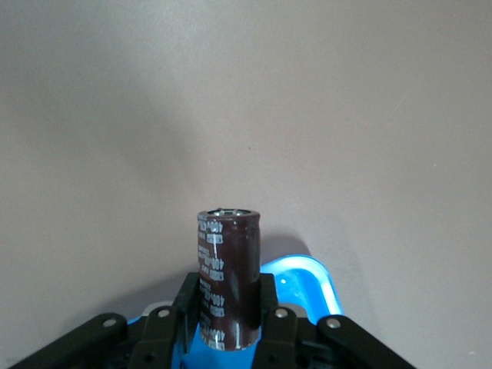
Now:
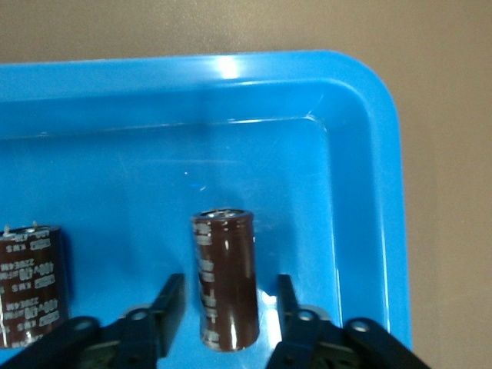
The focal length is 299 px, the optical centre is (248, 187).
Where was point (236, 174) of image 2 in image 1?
hidden
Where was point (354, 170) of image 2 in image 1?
[313, 293]
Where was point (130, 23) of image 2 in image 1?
[180, 254]
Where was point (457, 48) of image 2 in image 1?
[358, 200]
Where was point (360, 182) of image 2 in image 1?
[318, 299]
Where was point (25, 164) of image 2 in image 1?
hidden
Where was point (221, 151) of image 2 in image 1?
hidden
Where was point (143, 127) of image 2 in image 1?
hidden
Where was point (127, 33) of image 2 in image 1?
[180, 260]
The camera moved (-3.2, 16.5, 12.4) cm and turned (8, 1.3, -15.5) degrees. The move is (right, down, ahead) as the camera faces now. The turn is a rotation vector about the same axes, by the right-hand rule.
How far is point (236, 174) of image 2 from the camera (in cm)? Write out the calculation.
Same point in image 1: hidden, so can't triangulate
Depth: about 15.8 cm
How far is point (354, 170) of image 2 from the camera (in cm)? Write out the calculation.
Same point in image 1: (313, 293)
Lens distortion: small
Without the rotation = (313, 293) rotated by (-8, -1.3, 15.5) degrees = (272, 356)
Shift in y = 356 - 170 = 186 px
Pixels from centre = 356 - 187 = 169 px
Depth = (focal length * move down - pixels from centre * move ahead) / shift = (299 * 16.5 - 169 * 12.4) / 186 = (4933.5 - 2095.6) / 186 = 2837.9 / 186 = 15.3 cm
